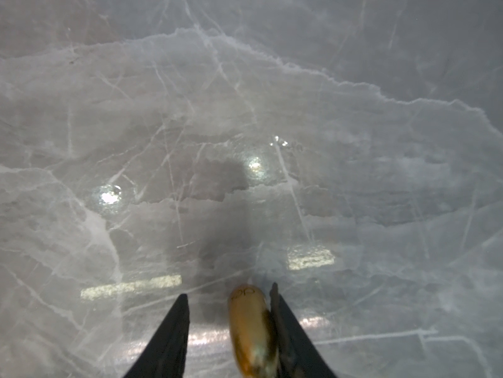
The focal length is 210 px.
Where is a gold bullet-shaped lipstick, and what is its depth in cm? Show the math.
Location: (252, 328)
Opposite edges: (230, 335), (274, 328)
Size in the image = sqrt((274 - 230)^2 + (335 - 328)^2) = 45 px
Real size ≈ 1.8 cm
Distance = focal length * real size / size in the image = 210 * 1.8 / 45 = 8.4 cm
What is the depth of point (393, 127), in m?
0.105
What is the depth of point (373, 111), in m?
0.105
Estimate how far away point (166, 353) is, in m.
0.063
